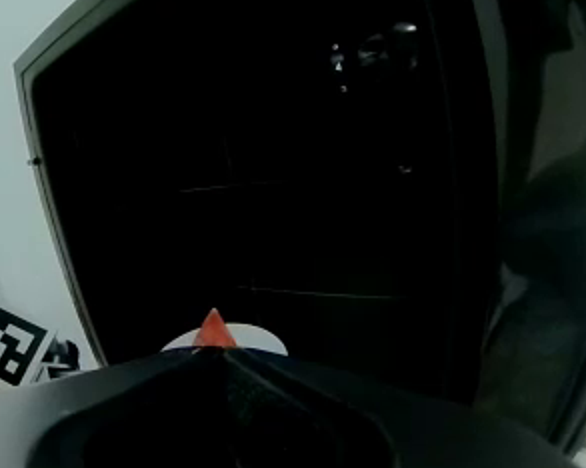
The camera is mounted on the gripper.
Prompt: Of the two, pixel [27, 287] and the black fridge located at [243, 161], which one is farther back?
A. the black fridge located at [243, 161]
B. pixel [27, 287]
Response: B

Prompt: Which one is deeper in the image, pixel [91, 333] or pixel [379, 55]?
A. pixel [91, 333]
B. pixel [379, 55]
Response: A

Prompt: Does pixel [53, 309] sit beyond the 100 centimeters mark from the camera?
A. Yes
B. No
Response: B

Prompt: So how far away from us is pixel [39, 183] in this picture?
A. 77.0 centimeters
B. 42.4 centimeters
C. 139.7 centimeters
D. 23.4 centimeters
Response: D

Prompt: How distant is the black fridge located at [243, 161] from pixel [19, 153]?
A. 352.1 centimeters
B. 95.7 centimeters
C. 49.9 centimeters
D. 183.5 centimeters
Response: C

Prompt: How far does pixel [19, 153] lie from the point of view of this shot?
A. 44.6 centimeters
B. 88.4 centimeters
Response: A

